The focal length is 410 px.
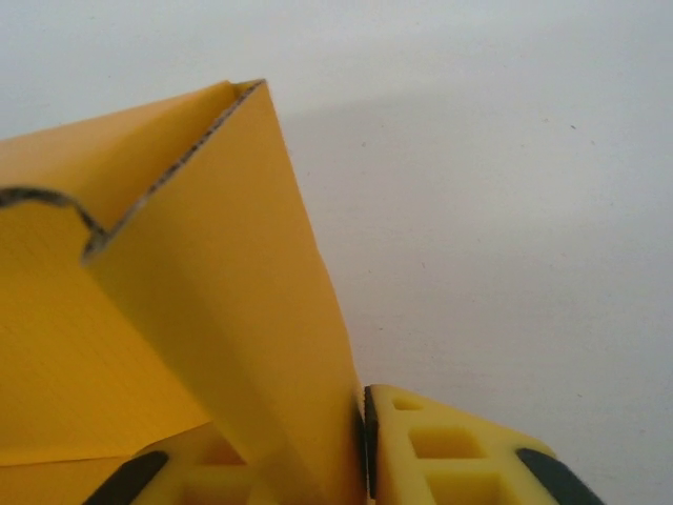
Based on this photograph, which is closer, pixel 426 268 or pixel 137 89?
pixel 426 268

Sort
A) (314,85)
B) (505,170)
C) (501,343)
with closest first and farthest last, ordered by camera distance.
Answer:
(501,343)
(505,170)
(314,85)

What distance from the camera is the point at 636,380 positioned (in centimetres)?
11.0

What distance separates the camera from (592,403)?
4.35 inches

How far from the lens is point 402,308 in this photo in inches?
5.18

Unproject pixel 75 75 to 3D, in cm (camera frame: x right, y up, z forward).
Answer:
(-14.1, 9.4, 21.7)

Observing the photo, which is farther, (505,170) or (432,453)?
(505,170)

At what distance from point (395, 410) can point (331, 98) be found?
135 mm

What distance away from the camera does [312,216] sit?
152 millimetres

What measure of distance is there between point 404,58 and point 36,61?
0.208m

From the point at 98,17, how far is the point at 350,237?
8.35 inches

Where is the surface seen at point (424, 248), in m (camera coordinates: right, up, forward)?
(0.029, 0.001, 0.138)

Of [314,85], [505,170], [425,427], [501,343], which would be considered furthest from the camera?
[314,85]

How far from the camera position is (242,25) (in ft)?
0.667

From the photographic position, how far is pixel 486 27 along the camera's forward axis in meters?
0.170

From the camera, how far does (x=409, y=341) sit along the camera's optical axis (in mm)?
127

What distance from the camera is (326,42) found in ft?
0.612

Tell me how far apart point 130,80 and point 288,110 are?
0.303 ft

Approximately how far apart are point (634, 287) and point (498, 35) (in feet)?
0.368

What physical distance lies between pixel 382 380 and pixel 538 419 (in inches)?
1.74

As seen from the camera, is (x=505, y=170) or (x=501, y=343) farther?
(x=505, y=170)

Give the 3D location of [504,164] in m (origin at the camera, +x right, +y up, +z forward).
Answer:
(0.058, 0.031, 0.144)

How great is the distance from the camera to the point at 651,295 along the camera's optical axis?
11.8 cm
